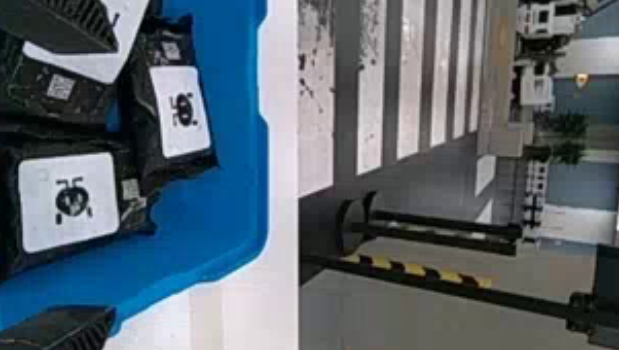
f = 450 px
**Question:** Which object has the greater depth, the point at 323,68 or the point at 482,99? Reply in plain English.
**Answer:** The point at 482,99 is more distant.

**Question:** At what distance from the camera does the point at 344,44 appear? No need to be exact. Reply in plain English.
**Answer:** Maybe 2.4 metres.

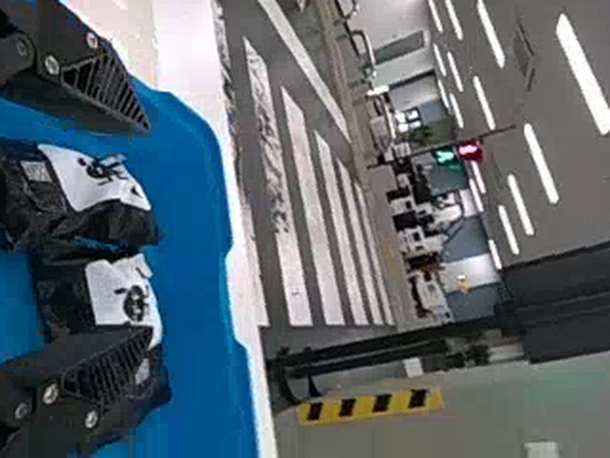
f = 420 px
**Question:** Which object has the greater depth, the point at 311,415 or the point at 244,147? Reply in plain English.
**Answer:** The point at 244,147 is more distant.

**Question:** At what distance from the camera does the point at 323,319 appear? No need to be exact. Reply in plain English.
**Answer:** Maybe 3.2 metres.

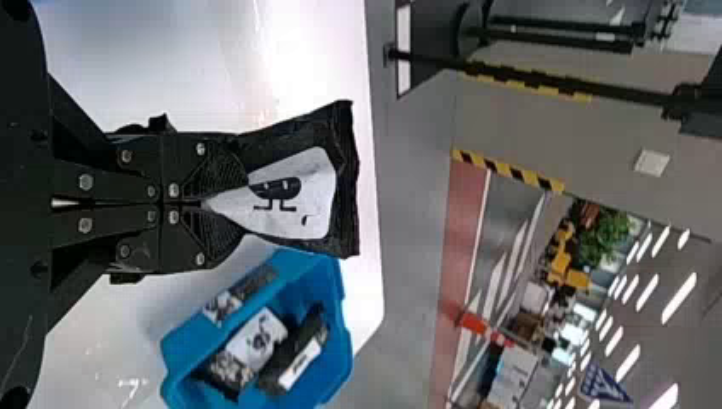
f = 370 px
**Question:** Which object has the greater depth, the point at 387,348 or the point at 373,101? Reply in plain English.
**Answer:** The point at 387,348 is more distant.

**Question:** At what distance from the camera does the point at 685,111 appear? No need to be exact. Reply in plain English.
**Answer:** Maybe 1.2 metres.

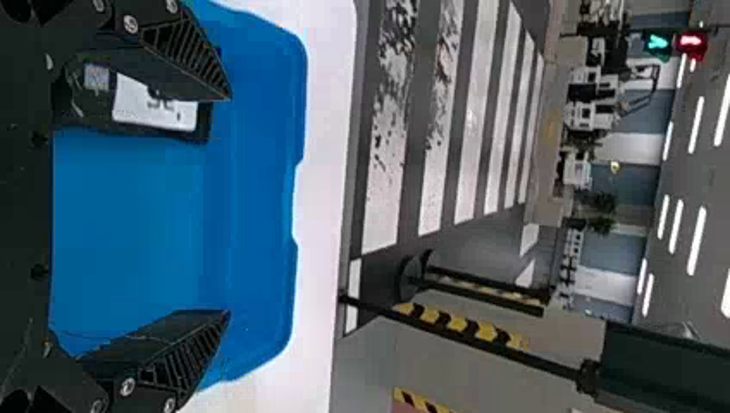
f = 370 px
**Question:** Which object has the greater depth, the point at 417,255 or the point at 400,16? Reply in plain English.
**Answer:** The point at 417,255 is more distant.

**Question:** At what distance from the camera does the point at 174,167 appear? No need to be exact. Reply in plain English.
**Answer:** Maybe 0.3 metres.

